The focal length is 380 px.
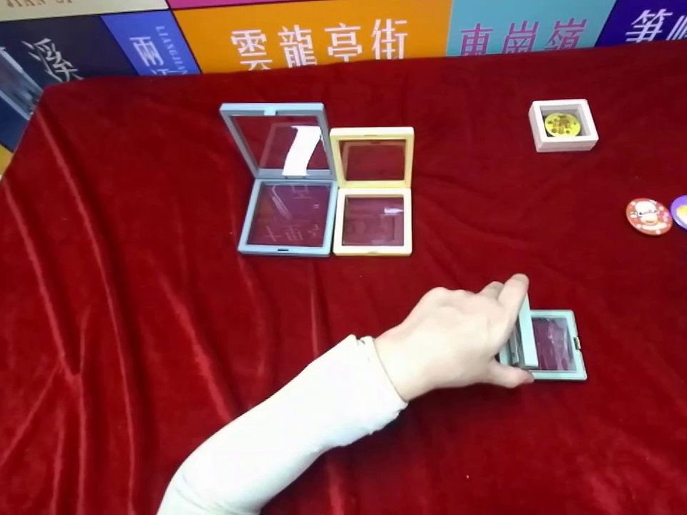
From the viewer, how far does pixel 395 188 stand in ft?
1.52

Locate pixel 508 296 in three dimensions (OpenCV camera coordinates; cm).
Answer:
(13.9, 3.3, 30.7)

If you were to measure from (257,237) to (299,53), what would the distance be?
322mm

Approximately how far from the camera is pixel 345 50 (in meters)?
0.58

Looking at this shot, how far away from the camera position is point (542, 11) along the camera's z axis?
0.52 metres

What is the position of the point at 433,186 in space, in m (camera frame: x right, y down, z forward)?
(0.114, -0.088, 0.468)

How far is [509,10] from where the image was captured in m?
0.52

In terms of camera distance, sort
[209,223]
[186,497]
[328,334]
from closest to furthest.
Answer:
[186,497] < [328,334] < [209,223]

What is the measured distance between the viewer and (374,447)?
1.148 ft

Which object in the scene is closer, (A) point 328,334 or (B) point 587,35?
(A) point 328,334

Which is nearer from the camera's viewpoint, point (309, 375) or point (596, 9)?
point (309, 375)

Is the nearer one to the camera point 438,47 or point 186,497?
point 186,497

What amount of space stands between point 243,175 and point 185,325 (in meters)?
0.20

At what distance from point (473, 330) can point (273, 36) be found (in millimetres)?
526

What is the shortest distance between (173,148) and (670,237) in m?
0.64

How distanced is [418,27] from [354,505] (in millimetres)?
604

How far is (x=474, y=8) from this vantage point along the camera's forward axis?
1.712 feet

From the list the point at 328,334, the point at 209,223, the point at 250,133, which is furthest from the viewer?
the point at 250,133

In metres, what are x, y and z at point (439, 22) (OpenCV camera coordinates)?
(0.139, -0.336, 0.539)

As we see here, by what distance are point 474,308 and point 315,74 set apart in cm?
44.9

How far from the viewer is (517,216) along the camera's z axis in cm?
43.5

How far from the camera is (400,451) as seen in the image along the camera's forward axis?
13.62 inches

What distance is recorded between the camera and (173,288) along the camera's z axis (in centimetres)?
45.0
